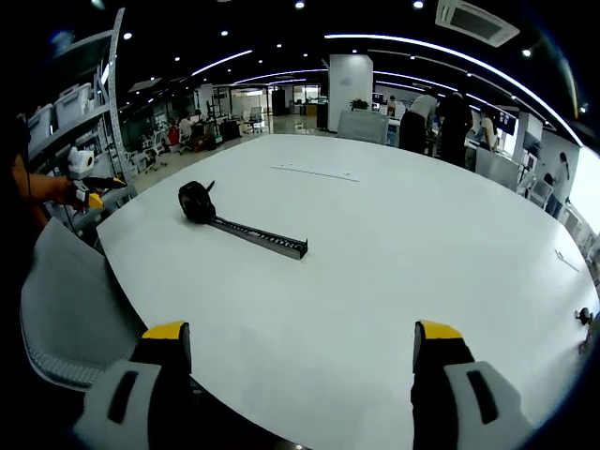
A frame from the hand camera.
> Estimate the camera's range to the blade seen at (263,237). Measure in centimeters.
33.9 cm
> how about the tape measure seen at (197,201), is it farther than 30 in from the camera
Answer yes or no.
No
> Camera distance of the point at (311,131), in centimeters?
462.5 cm
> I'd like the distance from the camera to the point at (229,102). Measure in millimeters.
4829 mm
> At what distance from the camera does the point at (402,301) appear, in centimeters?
23.8 cm
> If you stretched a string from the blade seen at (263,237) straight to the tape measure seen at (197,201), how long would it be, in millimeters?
176 mm
